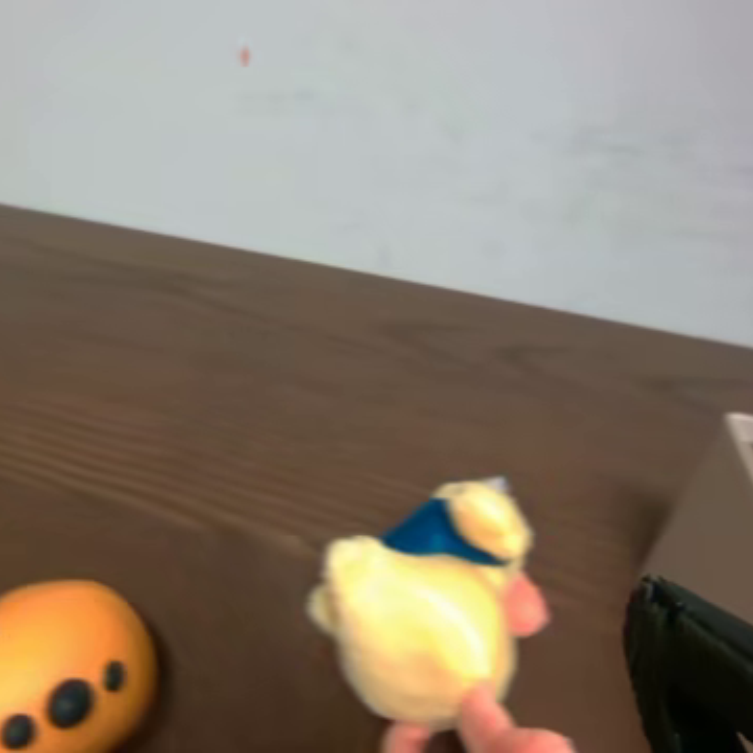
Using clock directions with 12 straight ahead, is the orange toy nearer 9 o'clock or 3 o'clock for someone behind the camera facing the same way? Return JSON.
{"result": "9 o'clock"}
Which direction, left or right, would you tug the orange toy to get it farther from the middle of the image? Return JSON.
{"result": "left"}
